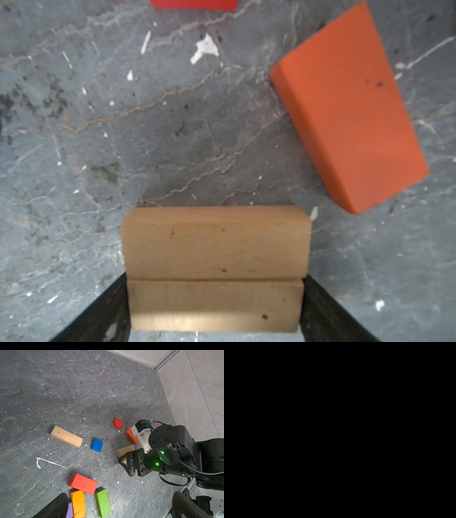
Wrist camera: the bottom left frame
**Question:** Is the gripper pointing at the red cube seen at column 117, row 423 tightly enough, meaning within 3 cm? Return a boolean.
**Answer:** false

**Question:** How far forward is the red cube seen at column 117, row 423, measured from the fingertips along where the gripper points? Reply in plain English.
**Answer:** Estimated 31.3 cm.

